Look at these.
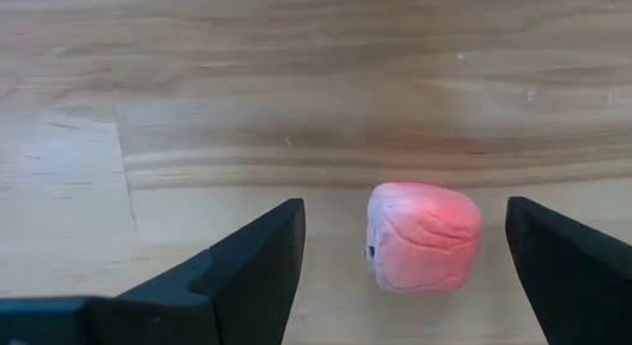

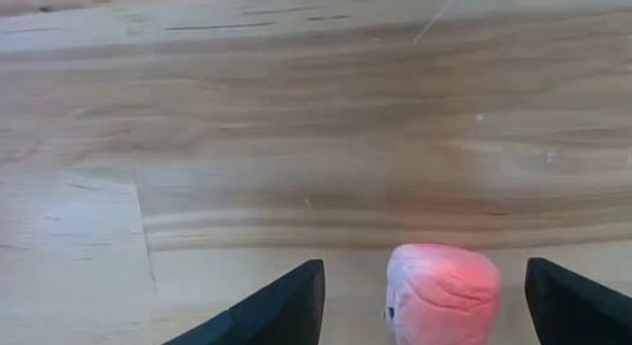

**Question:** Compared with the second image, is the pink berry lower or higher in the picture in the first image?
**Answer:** higher

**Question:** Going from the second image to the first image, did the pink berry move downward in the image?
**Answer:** no

